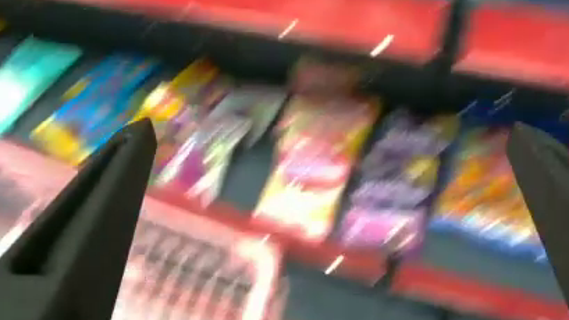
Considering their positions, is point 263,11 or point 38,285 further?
point 263,11

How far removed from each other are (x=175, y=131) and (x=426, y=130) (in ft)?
1.318

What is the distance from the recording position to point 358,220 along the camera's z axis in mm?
643

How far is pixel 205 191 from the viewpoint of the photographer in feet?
2.191

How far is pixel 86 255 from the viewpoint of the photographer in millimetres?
86

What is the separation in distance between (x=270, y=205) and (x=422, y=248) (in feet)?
0.733

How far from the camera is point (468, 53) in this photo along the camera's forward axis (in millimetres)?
296

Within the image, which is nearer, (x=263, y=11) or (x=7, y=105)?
(x=263, y=11)

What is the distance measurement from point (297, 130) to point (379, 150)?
5.21 inches

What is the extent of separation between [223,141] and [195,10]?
359mm

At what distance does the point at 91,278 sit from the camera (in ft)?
0.289

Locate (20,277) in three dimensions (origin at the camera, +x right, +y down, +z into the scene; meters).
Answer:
(-0.044, 0.020, 0.078)

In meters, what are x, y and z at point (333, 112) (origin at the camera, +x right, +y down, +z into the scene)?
(0.079, -0.078, 0.739)

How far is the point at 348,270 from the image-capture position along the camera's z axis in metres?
0.654

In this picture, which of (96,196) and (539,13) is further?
(539,13)

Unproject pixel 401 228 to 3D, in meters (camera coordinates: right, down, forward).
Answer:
(0.162, 0.095, 0.630)

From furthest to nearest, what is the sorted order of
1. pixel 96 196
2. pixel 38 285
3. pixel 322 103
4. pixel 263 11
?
pixel 322 103, pixel 263 11, pixel 96 196, pixel 38 285

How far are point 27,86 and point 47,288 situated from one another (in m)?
0.871

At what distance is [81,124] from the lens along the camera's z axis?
790 mm

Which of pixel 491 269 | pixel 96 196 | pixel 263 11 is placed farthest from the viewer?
pixel 491 269

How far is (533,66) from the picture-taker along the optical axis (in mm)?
286

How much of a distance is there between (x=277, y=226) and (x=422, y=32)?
1.375 ft

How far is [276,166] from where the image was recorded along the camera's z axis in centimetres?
70.5
